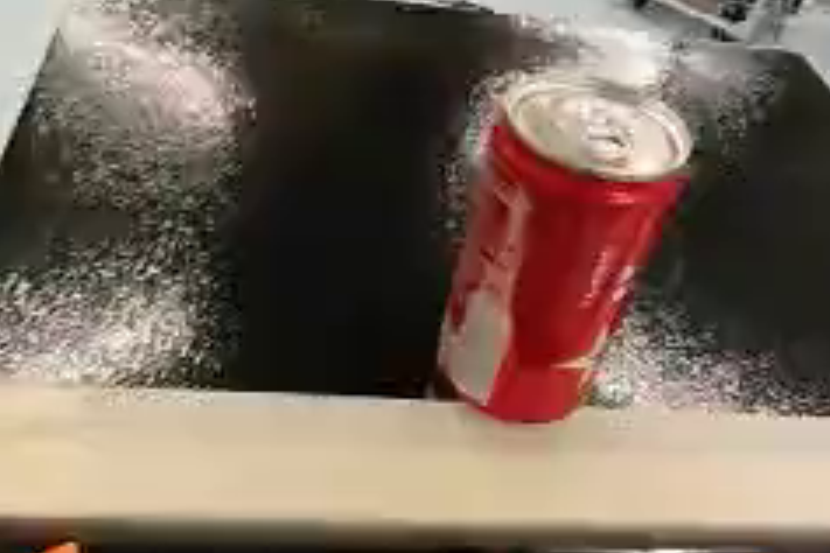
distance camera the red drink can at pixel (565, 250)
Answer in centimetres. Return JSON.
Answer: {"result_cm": 23.6}
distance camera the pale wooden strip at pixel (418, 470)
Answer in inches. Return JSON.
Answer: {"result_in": 10.7}
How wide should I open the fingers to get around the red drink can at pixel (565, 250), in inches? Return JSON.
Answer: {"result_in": 2.0}
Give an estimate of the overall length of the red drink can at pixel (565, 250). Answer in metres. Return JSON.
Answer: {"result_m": 0.110}
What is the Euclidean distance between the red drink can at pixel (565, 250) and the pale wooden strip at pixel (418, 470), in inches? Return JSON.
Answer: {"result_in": 3.4}
